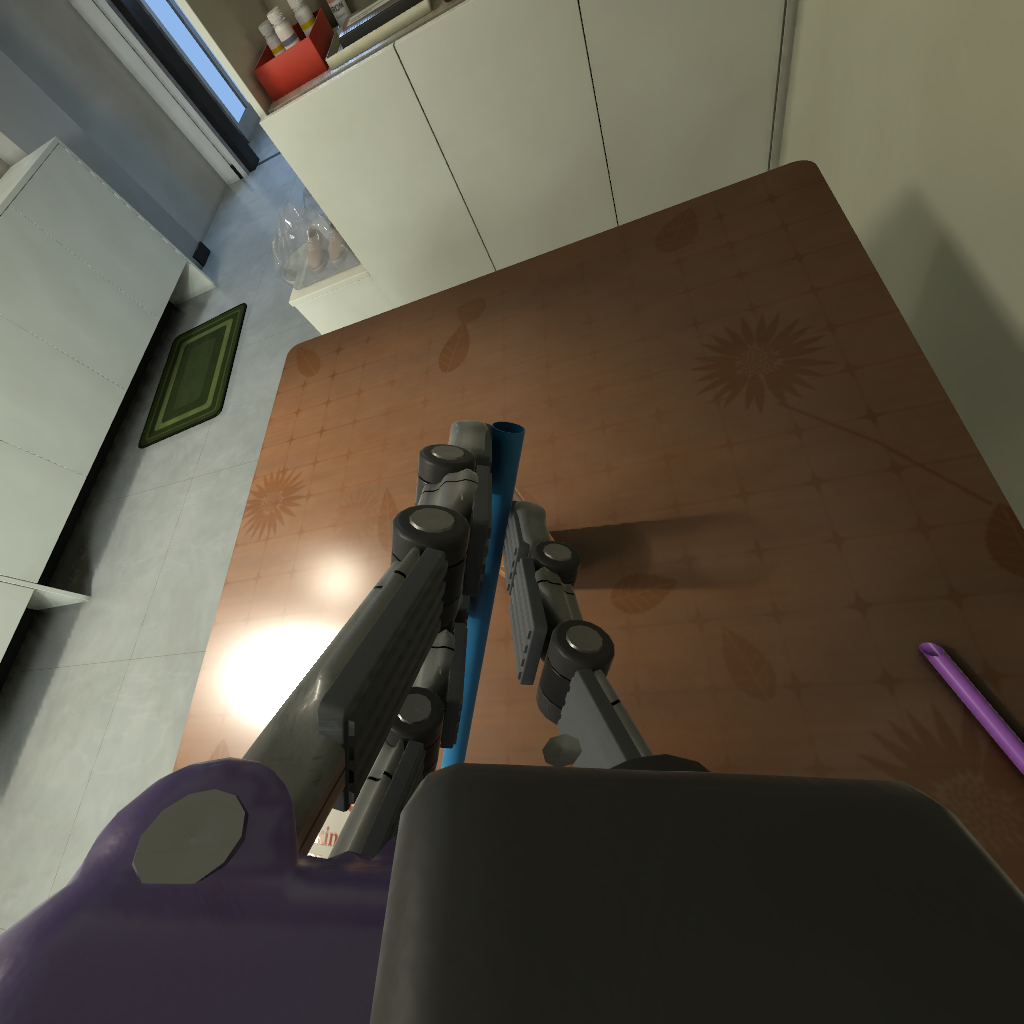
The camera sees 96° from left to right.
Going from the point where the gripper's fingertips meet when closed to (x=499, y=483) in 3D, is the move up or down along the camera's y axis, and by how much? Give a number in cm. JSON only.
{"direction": "up", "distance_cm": 2.2}

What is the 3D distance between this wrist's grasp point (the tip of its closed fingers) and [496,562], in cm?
1.6

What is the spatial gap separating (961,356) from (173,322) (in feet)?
12.193

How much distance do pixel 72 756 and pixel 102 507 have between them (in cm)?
119.5

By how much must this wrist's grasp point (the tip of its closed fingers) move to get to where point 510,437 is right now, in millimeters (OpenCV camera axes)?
(6, -36, -9)

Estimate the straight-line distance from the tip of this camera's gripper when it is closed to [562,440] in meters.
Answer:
0.372

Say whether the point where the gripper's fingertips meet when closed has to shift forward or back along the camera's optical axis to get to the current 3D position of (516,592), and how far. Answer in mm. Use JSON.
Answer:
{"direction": "back", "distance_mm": 22}

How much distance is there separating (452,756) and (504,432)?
0.532 feet

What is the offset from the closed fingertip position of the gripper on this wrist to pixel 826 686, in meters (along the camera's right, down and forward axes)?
(0.234, 0.114, 0.180)

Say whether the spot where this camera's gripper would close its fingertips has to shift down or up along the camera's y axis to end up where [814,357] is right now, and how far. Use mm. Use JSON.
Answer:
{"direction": "up", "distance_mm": 161}

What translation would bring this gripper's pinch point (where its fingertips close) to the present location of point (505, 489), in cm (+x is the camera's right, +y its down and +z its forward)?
(0.4, -2.0, 0.0)

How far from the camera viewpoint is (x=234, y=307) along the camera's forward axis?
8.747 ft

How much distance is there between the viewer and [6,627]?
1739mm

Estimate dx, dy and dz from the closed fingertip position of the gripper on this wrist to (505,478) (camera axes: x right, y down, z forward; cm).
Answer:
(0.4, -2.4, -0.2)

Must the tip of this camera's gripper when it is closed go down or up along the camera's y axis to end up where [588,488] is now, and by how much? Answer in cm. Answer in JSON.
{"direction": "up", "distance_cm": 3.7}

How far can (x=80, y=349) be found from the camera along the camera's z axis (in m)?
2.134

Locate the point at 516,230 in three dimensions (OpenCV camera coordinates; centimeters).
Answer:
(1.2, -76.9, 125.7)

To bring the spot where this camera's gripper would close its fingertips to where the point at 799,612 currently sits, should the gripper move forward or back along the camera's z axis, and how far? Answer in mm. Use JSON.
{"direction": "forward", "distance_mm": 205}

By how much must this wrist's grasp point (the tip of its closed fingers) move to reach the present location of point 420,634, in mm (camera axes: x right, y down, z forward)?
(-8, 7, -79)

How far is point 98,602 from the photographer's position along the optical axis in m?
1.968
